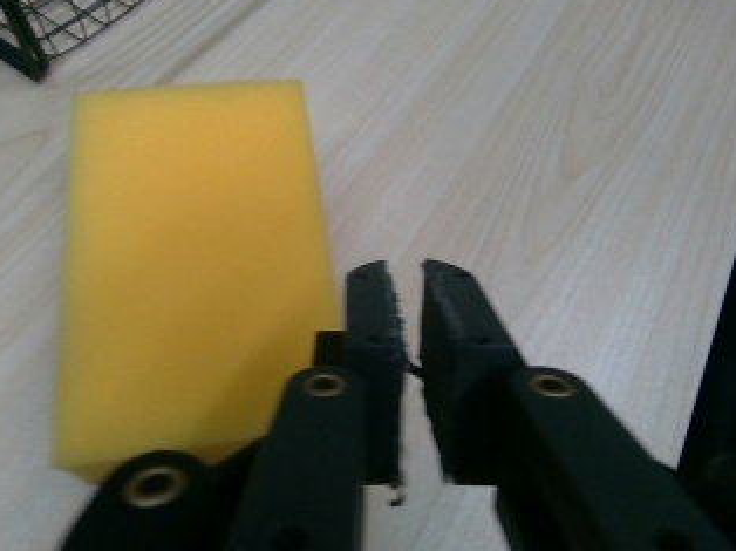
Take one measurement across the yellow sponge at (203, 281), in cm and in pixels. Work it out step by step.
Actual span ≈ 6.6 cm
Opposite edges: (66, 281), (331, 281)
Span in pixels = 331 - 66 = 265 px
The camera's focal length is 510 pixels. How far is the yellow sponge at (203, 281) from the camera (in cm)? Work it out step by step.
Distance = focal length * actual span / span in pixels = 510 * 6.6 / 265 = 12.7 cm
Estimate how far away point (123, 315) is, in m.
0.12
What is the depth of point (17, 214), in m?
0.16
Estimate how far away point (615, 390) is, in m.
0.16
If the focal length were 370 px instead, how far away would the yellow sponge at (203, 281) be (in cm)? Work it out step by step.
Distance = focal length * actual span / span in pixels = 370 * 6.6 / 265 = 9.2 cm
